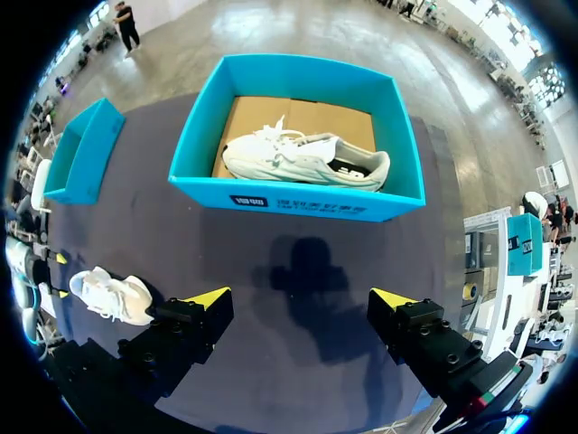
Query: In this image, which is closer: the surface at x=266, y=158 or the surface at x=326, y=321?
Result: the surface at x=266, y=158
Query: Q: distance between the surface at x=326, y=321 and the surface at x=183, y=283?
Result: 292 mm
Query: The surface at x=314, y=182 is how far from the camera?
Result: 292 mm
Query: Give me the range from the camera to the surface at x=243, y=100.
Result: 385 mm
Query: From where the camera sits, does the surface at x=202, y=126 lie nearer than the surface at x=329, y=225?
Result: yes
